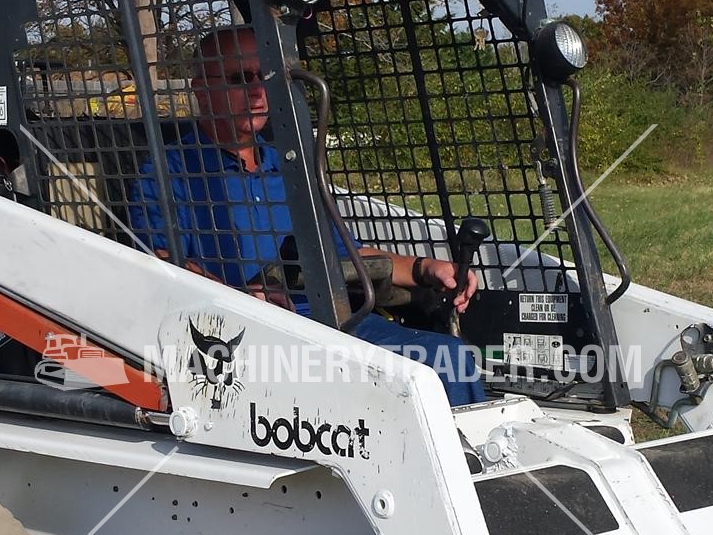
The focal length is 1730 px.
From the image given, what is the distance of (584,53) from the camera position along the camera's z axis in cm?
500

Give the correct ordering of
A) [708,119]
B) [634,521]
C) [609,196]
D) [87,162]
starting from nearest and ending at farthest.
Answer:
[634,521] < [87,162] < [609,196] < [708,119]

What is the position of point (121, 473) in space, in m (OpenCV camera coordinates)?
(-0.63, 0.55, 4.62)

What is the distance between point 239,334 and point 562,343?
132 cm

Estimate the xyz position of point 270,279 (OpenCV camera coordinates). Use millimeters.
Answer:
(-224, 32, 4507)

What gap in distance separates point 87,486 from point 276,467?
2.90ft

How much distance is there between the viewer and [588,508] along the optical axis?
3980 millimetres

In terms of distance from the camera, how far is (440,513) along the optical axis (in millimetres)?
3625

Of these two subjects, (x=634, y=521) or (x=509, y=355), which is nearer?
(x=634, y=521)

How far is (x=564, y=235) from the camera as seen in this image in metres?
5.11

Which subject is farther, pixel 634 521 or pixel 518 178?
pixel 518 178

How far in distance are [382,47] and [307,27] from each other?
268 mm

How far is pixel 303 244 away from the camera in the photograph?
14.1 ft

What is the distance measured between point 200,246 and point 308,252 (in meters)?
0.49

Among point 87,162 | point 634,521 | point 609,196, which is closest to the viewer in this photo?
point 634,521

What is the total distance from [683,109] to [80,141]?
35.6 m

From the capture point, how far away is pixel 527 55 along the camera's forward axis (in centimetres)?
502

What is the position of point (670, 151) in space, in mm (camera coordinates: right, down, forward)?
(6456, -2375, 35815)

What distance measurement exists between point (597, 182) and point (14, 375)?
180 centimetres

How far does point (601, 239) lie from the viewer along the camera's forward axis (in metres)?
4.98

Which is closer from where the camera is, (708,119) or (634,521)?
(634,521)

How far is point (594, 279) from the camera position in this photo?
4.95 metres

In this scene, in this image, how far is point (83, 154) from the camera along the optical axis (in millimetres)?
4881
